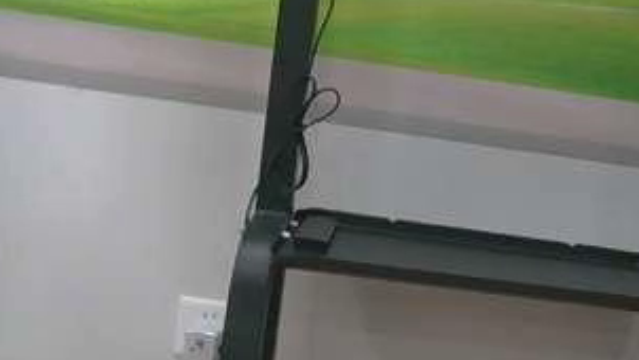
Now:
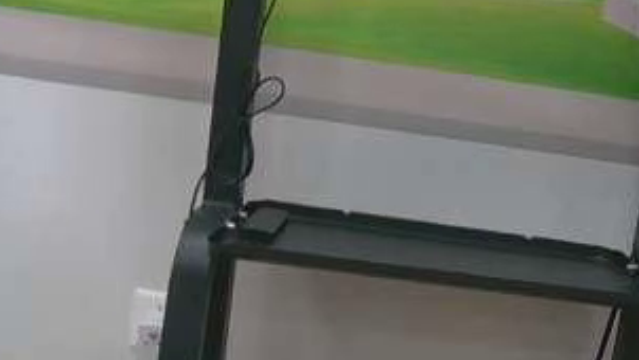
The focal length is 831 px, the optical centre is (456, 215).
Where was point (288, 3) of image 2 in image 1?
[340, 13]
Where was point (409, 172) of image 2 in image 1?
[453, 180]
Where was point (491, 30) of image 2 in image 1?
[536, 40]
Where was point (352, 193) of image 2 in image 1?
[396, 201]
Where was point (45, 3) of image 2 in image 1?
[94, 13]
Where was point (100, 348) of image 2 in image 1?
[145, 355]
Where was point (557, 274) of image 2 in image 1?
[611, 282]
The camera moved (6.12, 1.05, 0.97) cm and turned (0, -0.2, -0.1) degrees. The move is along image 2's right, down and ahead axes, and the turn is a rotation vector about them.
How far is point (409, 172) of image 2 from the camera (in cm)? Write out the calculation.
Match in image 1: (453, 180)
Lens distortion: small
With the camera's turn undone = (453, 180) rotated by (0, 0.2, 0.1) degrees = (456, 180)
Parallax in x = 456 - 409 = 47 px
Pixels from centre = 456 - 456 = 0 px
Depth = (focal length × move right - pixels from centre × move ahead) / parallax = (831 × 6.12 - 0 × 0.97) / 47 = (5085.72 - 0) / 47 = 5085.72 / 47 = 108.2 cm
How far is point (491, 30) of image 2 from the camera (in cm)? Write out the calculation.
Match in image 1: (536, 40)
Lens distortion: small
With the camera's turn undone = (536, 40) rotated by (0, 0.2, 0.1) degrees = (539, 40)
Parallax in x = 539 - 491 = 48 px
Pixels from centre = 539 - 456 = 83 px
Depth = (focal length × move right - pixels from centre × move ahead) / parallax = (831 × 6.12 - 83 × 0.97) / 48 = (5085.72 - 80.51) / 48 = 5005.21 / 48 = 104.3 cm
